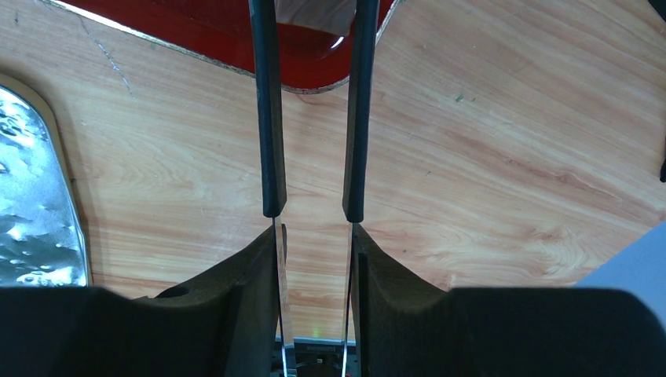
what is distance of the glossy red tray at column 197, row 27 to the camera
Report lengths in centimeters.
14.8 cm
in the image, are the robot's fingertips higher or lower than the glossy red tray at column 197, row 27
lower
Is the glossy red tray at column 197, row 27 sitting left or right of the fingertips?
left
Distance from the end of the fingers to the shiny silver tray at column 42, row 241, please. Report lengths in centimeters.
19.2 cm
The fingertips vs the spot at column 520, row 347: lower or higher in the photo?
higher
